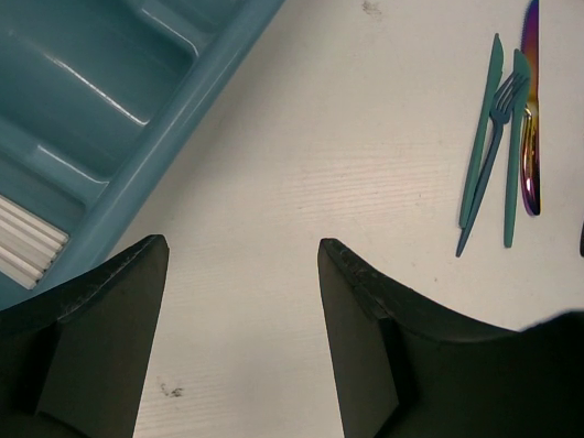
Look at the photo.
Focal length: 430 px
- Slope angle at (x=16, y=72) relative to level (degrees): 2
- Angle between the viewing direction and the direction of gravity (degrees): 17
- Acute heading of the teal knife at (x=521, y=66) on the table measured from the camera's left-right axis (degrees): 82
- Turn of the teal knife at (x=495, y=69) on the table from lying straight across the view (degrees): 74
